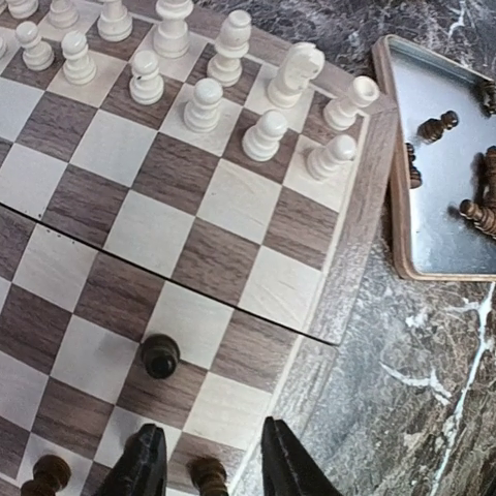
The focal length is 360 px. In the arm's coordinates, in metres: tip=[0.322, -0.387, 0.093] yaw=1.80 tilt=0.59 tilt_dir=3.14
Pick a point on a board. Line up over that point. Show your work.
Board: pixel (64, 226)
Going straight down, the gripper lands at: (196, 395)
Gap right in the image: about -0.055 m
Gap up in the image: about 0.071 m
Image right, in the arm's axes = (cos(yaw), sin(yaw)) = (cos(1.80), sin(1.80)) = (-0.227, 0.974)
Image up, in the arm's axes = (-sin(yaw), cos(yaw)) = (-0.974, -0.227)
Move = gap right * image right + gap up * image up = -0.055 * (-0.227, 0.974) + 0.071 * (-0.974, -0.227) = (-0.057, -0.070) m
Target = tip + move = (0.322, -0.387) + (-0.057, -0.070) = (0.265, -0.457) m
Distance to move = sqrt((-0.057)^2 + (-0.070)^2) = 0.090 m
Lined up before moving (within 0.02 m)? 0.090 >= 0.02, so no
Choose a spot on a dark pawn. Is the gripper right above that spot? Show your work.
Dark pawn: pixel (160, 353)
Going straight down, the gripper lands at: (196, 395)
Gap right in the image: about -0.014 m
Gap up in the image: about 0.022 m
Image right, in the arm's axes = (cos(yaw), sin(yaw)) = (cos(1.80), sin(1.80)) = (-0.227, 0.974)
Image up, in the arm's axes = (-sin(yaw), cos(yaw)) = (-0.974, -0.227)
Move = gap right * image right + gap up * image up = -0.014 * (-0.227, 0.974) + 0.022 * (-0.974, -0.227) = (-0.018, -0.019) m
Target = tip + move = (0.322, -0.387) + (-0.018, -0.019) = (0.304, -0.406) m
Distance to move = sqrt((-0.018)^2 + (-0.019)^2) = 0.026 m
Lined up (within 0.02 m)? 0.026 >= 0.02, so no
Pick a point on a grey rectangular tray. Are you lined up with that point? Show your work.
Grey rectangular tray: pixel (438, 245)
Going straight down, the gripper lands at: (196, 395)
Gap right in the image: about 0.158 m
Gap up in the image: about 0.069 m
Image right, in the arm's axes = (cos(yaw), sin(yaw)) = (cos(1.80), sin(1.80)) = (-0.227, 0.974)
Image up, in the arm's axes = (-sin(yaw), cos(yaw)) = (-0.974, -0.227)
Move = gap right * image right + gap up * image up = 0.158 * (-0.227, 0.974) + 0.069 * (-0.974, -0.227) = (-0.103, 0.138) m
Target = tip + move = (0.322, -0.387) + (-0.103, 0.138) = (0.219, -0.249) m
Distance to move = sqrt((-0.103)^2 + 0.138^2) = 0.172 m
Lined up (within 0.02 m)? 0.172 >= 0.02, so no
